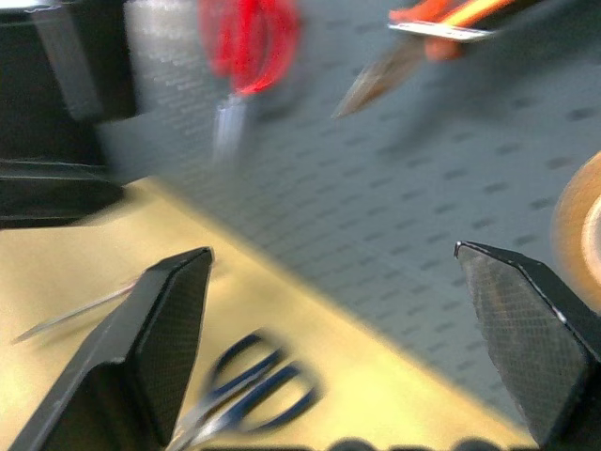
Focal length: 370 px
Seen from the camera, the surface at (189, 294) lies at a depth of 0.086 m.
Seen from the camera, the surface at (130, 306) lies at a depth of 0.070 m.
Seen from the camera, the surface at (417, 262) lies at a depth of 0.327 m.
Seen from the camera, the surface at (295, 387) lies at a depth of 0.325 m.
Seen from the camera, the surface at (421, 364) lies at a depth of 0.331 m.
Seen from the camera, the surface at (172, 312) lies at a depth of 0.076 m.
